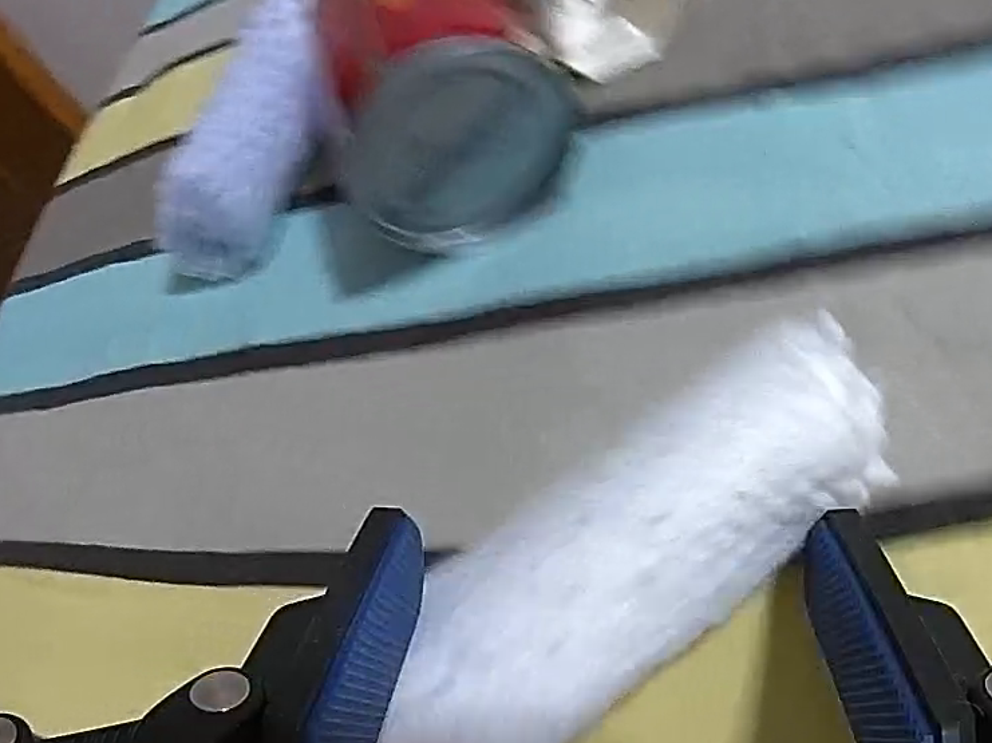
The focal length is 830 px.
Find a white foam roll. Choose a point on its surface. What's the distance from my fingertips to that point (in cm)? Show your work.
Where the fingertips would meet: at (610, 550), depth ≈ 12.9 cm
White foam roll: at (624, 603), depth ≈ 10.9 cm
Forward = object depth - fingertip depth = 10.9 - 12.9 = -2.0 cm
Right of the fingertips ≈ 0.2 cm
Down from the fingertips ≈ 0.2 cm
Straight-line distance = √(forward² + right² + down²) = √((-2.0)² + 0.2² + 0.2²) = 2.0 cm
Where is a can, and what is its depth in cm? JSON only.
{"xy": [450, 80], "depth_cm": 14.9}
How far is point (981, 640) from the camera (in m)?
0.105
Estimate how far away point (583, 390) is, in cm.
15.0
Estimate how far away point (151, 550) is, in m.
0.163
